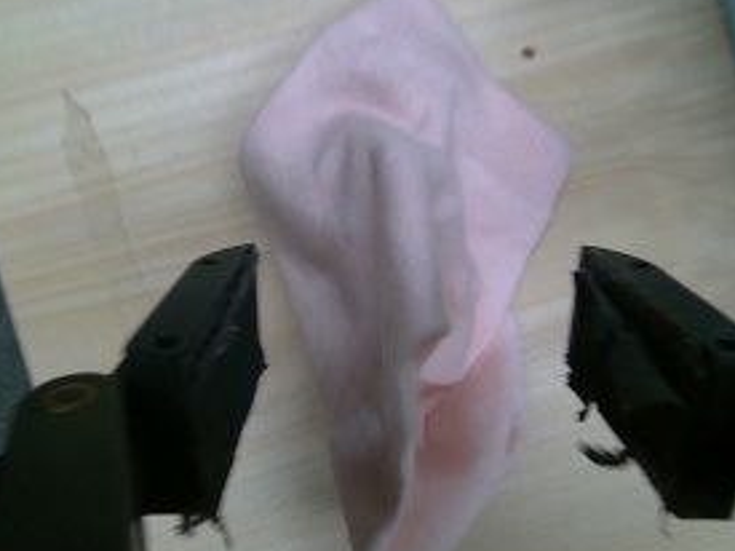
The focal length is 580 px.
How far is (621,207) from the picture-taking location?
0.513 feet

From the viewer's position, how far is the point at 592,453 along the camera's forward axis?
161 mm

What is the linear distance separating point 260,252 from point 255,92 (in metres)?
0.042

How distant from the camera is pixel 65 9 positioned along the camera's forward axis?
0.148 metres

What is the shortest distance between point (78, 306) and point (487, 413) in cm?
11.2

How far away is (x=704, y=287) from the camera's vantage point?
0.521 feet

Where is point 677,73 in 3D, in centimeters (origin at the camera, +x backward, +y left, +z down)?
(-15.5, -8.4, -5.5)

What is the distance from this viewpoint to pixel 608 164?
0.156m

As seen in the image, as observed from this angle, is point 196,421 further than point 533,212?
No

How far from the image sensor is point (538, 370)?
159 mm

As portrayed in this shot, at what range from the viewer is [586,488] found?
161 millimetres

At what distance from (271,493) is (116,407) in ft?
0.332

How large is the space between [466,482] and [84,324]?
0.353 feet

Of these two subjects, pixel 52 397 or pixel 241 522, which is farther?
pixel 241 522

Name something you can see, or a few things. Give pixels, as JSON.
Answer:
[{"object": "pink sock", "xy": [407, 247]}]

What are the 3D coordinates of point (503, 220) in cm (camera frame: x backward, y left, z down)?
(-15.4, -3.6, -1.5)

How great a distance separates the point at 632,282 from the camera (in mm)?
86
